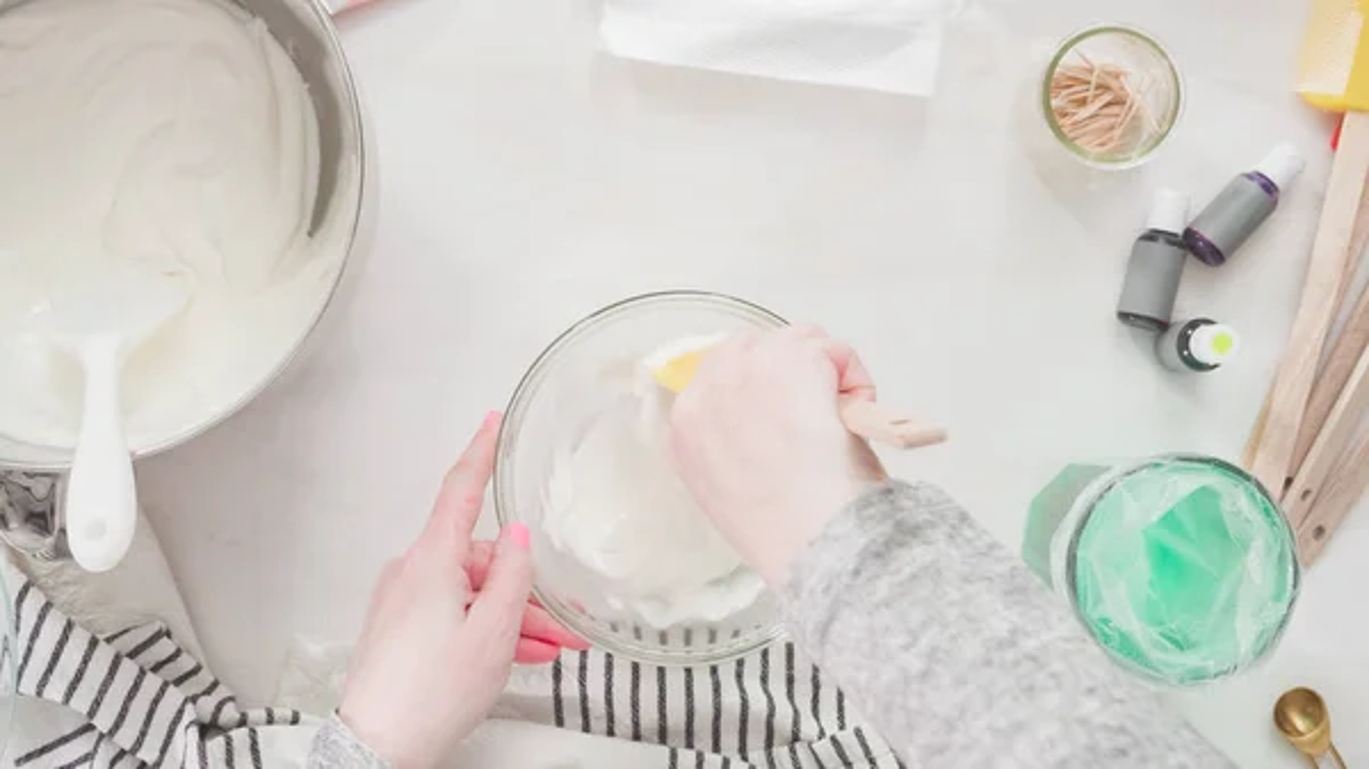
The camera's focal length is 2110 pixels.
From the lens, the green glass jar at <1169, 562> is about 96 cm away.
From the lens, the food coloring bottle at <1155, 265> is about 101 cm away.
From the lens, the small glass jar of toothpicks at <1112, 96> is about 102 cm away.
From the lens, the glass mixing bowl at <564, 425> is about 97 cm away.
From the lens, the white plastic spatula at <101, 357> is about 94 cm away.
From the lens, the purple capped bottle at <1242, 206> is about 100 cm away.
